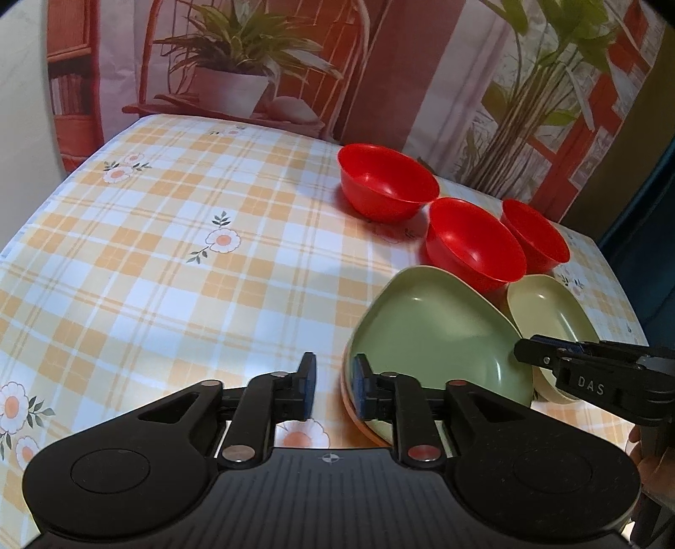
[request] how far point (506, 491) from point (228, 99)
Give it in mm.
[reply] 625 mm
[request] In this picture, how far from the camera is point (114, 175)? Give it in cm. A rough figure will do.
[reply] 30 cm
